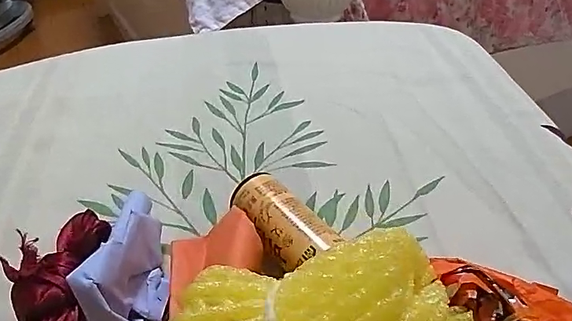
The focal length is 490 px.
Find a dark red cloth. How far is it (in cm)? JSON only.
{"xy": [54, 297], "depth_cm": 15.0}
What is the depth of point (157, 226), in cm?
18.1
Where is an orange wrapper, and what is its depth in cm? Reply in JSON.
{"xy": [514, 305], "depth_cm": 12.8}
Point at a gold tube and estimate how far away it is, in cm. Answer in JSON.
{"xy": [282, 231], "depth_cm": 17.5}
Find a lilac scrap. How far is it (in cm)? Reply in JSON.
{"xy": [125, 278], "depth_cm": 15.5}
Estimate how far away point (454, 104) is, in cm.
28.3
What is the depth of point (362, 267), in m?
0.113
